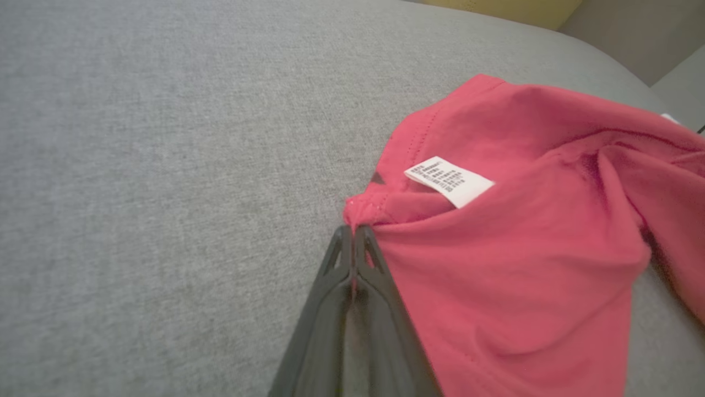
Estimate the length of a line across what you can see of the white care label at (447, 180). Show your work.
True size ≈ 3.1 cm
Edges: (415, 165), (478, 196)
Size in pixels = √((478 − 415)² + (196 − 165)²) = 70 px
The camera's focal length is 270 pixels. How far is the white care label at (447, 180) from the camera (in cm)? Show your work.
Depth = focal length × true size ÷ size in pixels = 270 × 3.1 ÷ 70 = 12.0 cm
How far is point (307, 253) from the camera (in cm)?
10.3
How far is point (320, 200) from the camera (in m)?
0.114
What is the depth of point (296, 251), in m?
0.102
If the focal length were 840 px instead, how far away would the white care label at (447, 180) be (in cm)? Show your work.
Depth = focal length × true size ÷ size in pixels = 840 × 3.1 ÷ 70 = 37.2 cm
